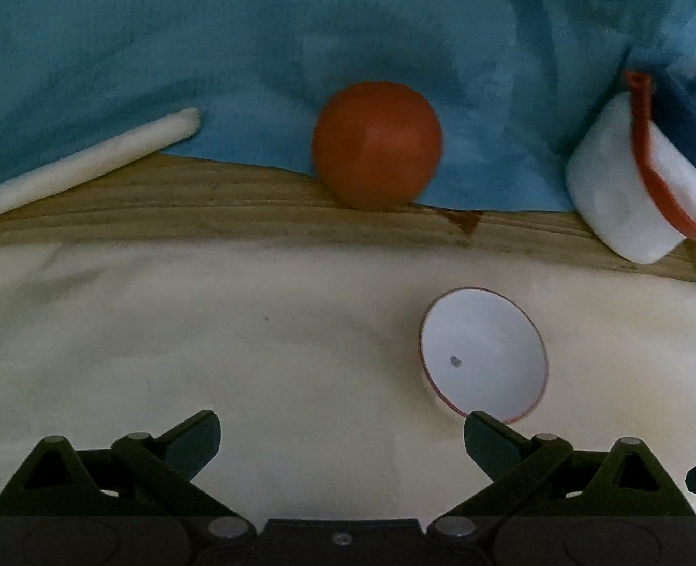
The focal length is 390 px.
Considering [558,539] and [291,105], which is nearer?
[558,539]

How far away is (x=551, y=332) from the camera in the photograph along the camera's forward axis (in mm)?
265

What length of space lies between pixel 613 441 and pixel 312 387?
0.745ft

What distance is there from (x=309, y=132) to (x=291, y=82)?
3.4 cm

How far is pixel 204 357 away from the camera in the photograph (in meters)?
0.21

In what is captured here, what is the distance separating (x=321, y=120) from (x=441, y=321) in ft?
0.44

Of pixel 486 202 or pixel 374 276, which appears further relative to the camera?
pixel 374 276

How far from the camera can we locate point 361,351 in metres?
0.23

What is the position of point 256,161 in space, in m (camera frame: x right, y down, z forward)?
(-0.054, -0.073, 0.221)

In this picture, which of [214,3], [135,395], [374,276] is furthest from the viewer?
[374,276]

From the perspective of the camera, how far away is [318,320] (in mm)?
240

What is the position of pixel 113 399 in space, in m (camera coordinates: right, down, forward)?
(-0.137, 0.065, 0.190)

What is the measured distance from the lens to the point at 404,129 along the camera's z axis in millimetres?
177

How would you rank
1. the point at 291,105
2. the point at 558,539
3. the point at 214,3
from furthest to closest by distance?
the point at 291,105 > the point at 214,3 > the point at 558,539

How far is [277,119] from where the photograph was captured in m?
0.22

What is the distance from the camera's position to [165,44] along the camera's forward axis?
0.18 metres

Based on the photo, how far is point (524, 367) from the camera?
22.2 cm

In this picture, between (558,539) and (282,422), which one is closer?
(558,539)

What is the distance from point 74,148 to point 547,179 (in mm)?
324

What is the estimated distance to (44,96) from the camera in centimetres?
16.3

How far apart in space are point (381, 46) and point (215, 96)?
0.348 feet

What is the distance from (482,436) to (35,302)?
0.28 m

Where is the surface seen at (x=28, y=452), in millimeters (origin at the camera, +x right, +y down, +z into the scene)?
(-193, 95, 158)
